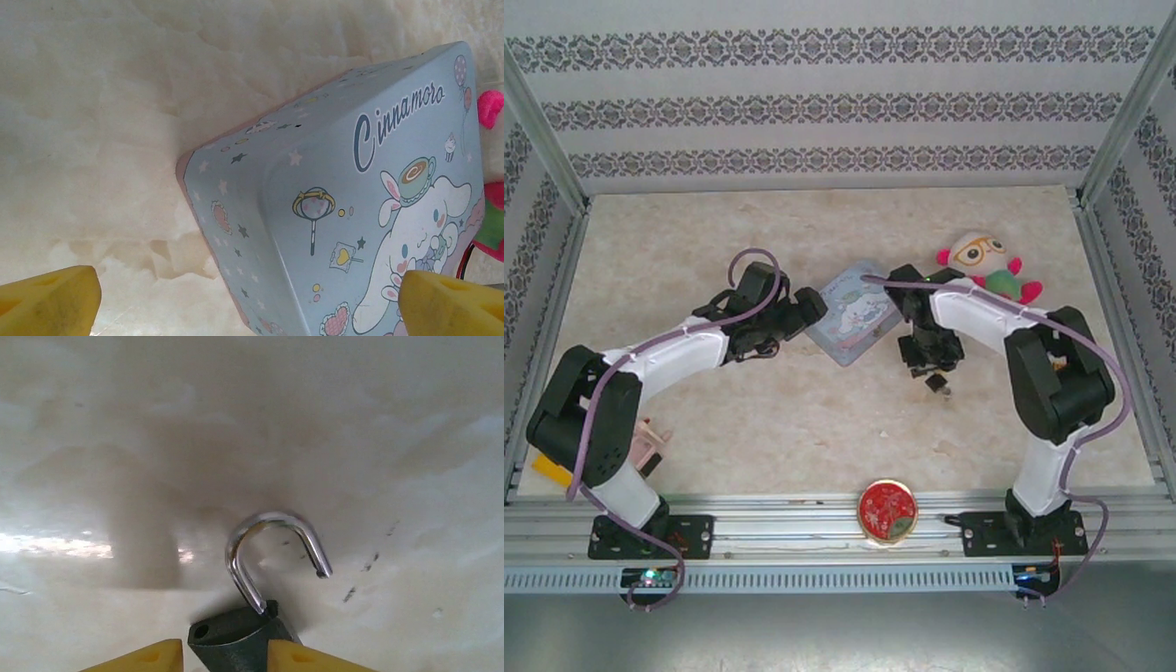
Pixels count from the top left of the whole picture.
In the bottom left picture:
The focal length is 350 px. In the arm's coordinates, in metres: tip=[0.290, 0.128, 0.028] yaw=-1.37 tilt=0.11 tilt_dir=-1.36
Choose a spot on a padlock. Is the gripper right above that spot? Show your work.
Padlock: at (241, 655)
Where the gripper would land: (220, 622)
Error right in the image ~ 0.006 m
Error up in the image ~ -0.008 m
Image right, in the arm's axes = (cos(yaw), sin(yaw)) = (cos(-1.37), sin(-1.37)) = (0.199, -0.980)
Image up, in the arm's axes = (-sin(yaw), cos(yaw)) = (0.980, 0.199)
Move = error right * image right + error up * image up = 0.006 * (0.199, -0.980) + (-0.008) * (0.980, 0.199) = (-0.007, -0.007) m
Target = tip + move = (0.290, 0.128) + (-0.007, -0.007) = (0.283, 0.121) m
Length of the move = sqrt((-0.007)**2 + (-0.007)**2) = 0.010 m
Lined up (within 0.02 m)? 0.010 < 0.02, so yes
